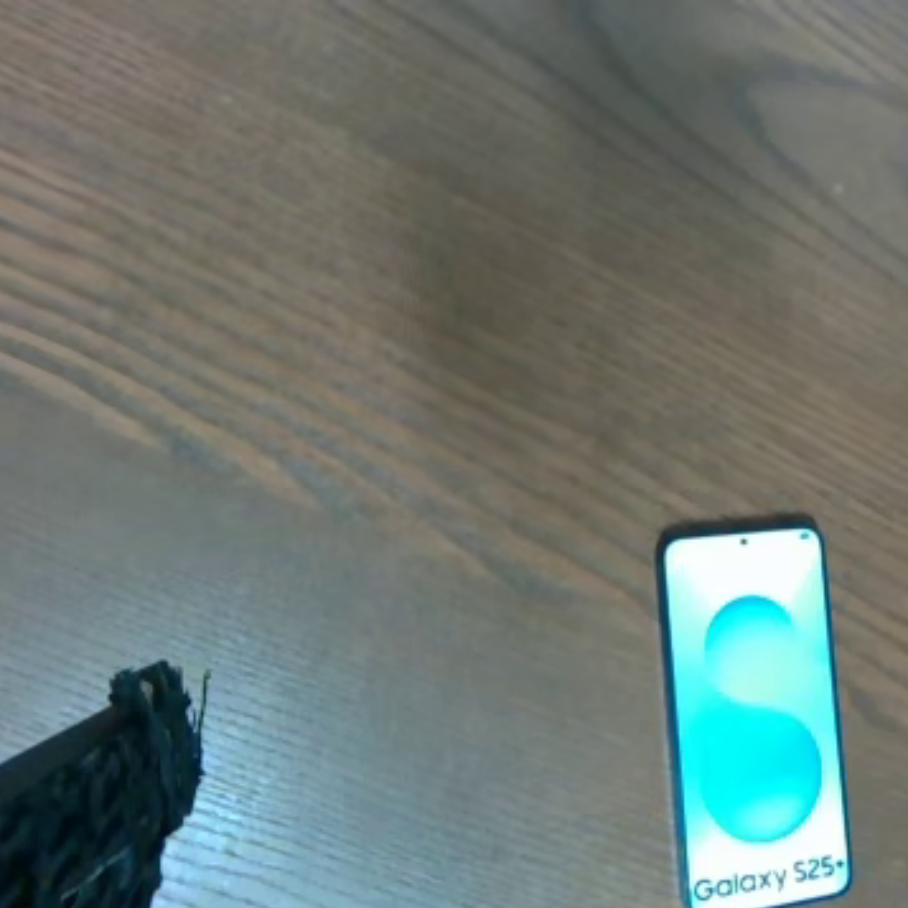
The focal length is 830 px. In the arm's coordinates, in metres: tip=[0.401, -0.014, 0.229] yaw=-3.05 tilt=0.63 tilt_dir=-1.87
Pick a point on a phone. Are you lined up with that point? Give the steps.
Phone: at (751, 665)
Where the gripper would land if it went straight down: (404, 616)
Offset right in the image ~ 0.143 m
Offset up in the image ~ -0.021 m
Image right, in the arm's axes = (cos(yaw), sin(yaw)) = (cos(-3.05), sin(-3.05)) = (-0.996, -0.091)
Image up, in the arm's axes = (-sin(yaw), cos(yaw)) = (0.091, -0.996)
Move = offset right * image right + offset up * image up = 0.143 * (-0.996, -0.091) + (-0.021) * (0.091, -0.996) = (-0.144, 0.008) m
New position = tip + move = (0.401, -0.014) + (-0.144, 0.008) = (0.257, -0.006) m
Length of the move = sqrt((-0.144)**2 + 0.008**2) = 0.144 m
Lined up (within 0.02 m)? 0.144 >= 0.02, so no
